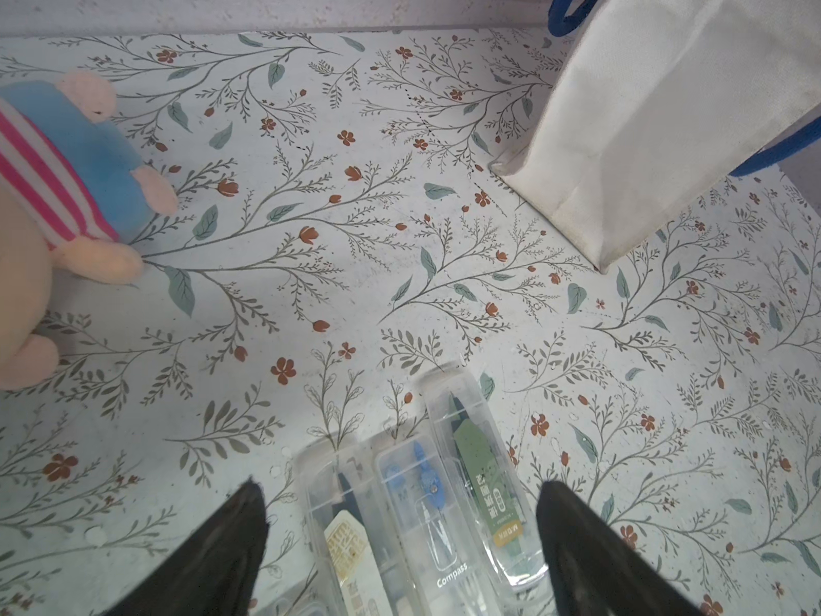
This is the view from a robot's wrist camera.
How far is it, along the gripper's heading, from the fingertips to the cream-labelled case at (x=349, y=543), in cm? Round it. 6 centimeters.
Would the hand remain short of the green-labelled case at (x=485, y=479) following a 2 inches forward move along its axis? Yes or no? Yes.
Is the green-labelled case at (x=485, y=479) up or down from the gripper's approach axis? Down.
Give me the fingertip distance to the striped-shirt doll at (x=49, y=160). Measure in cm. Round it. 24 centimeters.
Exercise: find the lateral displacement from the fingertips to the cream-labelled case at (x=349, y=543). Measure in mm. 36 millimeters to the left.
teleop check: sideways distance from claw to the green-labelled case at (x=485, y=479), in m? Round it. 0.05 meters to the right.
